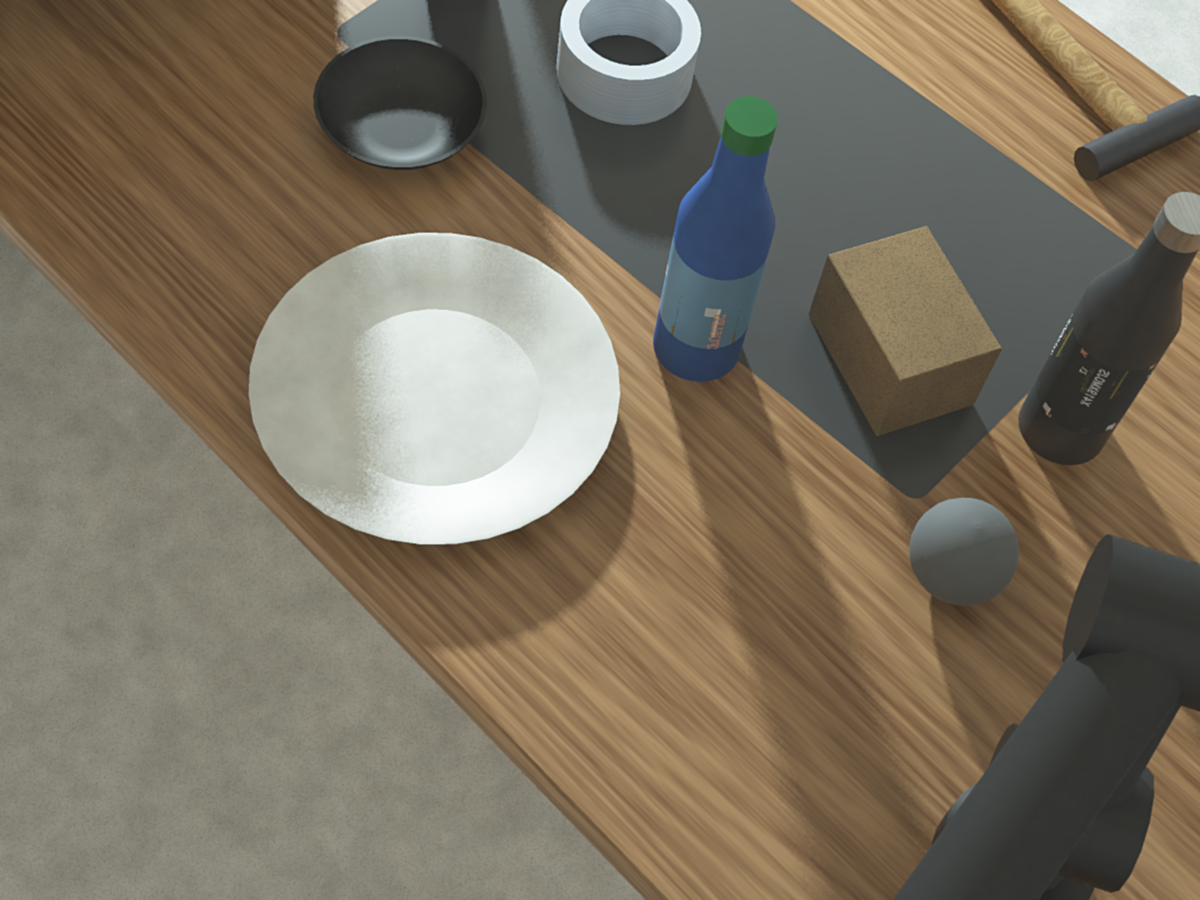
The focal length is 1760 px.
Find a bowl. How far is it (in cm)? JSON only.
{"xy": [400, 102], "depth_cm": 127.2}
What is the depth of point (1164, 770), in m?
1.062
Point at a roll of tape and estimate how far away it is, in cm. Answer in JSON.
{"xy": [625, 84], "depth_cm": 124.8}
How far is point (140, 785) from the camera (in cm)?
192.8
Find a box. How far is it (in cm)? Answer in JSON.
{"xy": [903, 330], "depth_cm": 112.7}
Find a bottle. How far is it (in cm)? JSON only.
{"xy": [1113, 341], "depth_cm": 105.1}
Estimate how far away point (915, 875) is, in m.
0.814
